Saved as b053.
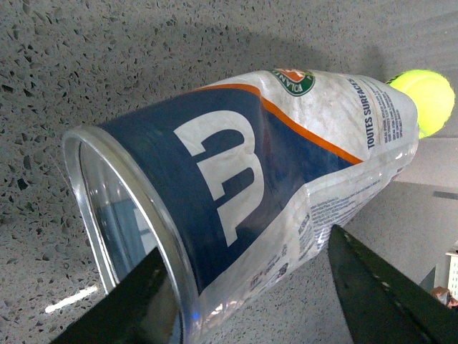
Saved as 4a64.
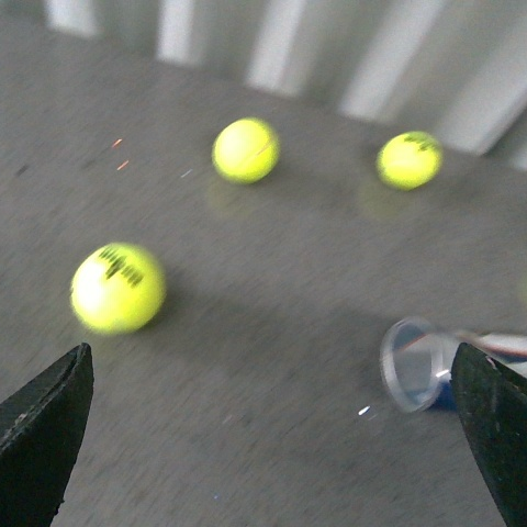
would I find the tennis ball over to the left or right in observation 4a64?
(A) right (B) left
B
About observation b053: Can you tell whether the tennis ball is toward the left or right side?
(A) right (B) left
A
